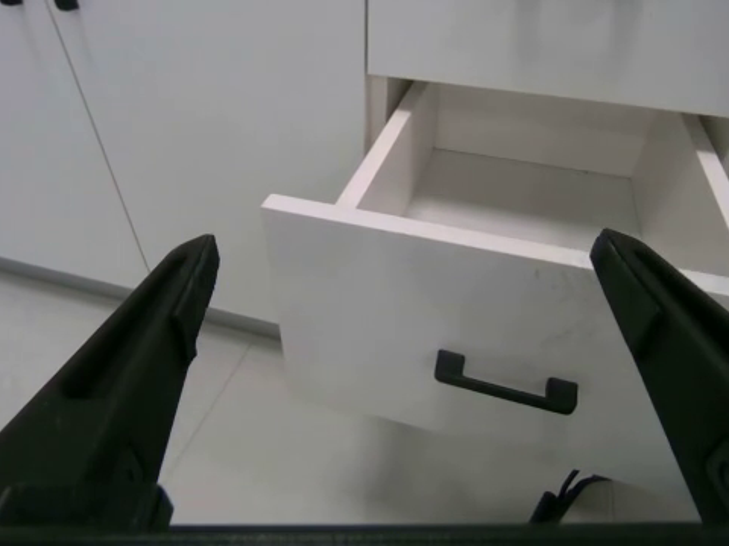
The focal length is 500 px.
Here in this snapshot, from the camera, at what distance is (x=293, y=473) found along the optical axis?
2.306ft

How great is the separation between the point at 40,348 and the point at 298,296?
723 millimetres

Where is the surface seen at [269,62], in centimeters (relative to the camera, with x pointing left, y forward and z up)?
(10.0, 53.0, 22.2)

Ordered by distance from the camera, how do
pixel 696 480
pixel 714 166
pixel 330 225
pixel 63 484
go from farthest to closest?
1. pixel 714 166
2. pixel 330 225
3. pixel 696 480
4. pixel 63 484

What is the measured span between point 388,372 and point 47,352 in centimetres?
73.5

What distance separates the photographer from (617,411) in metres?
0.34

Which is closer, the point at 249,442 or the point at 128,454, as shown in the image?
the point at 128,454

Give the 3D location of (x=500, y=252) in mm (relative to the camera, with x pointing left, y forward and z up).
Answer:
(-78, 283, 11)

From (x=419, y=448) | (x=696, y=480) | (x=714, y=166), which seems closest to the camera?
(x=696, y=480)

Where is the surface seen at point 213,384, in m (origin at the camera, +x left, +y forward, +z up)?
(0.243, 0.803, -0.181)

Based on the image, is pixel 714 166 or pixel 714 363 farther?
pixel 714 166

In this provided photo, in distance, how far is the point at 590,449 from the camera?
1.214 ft

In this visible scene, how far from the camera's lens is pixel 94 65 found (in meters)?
0.59

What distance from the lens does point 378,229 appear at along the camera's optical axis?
0.30 meters

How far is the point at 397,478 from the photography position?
2.282 feet

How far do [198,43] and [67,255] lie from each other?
19.04 inches

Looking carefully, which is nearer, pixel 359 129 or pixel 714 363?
pixel 714 363

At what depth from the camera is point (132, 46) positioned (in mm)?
563

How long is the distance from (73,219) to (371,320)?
2.068 ft

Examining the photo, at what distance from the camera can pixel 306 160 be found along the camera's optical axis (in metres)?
0.59

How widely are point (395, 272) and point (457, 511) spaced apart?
0.49m

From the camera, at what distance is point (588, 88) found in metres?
0.46

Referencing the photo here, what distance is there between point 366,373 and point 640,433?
0.20 meters
